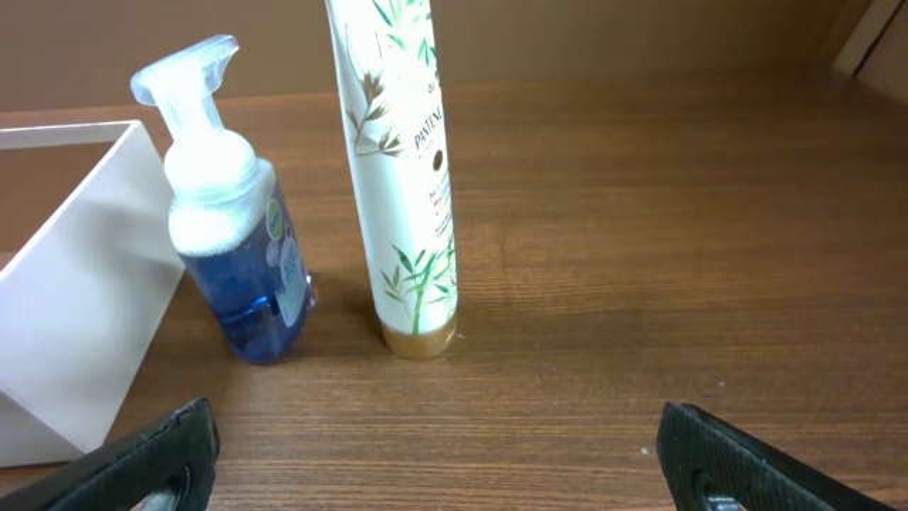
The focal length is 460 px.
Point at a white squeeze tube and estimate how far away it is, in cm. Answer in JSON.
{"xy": [386, 64], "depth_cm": 17.2}
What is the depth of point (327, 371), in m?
0.278
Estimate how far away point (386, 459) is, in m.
0.238
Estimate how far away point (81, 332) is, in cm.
23.6
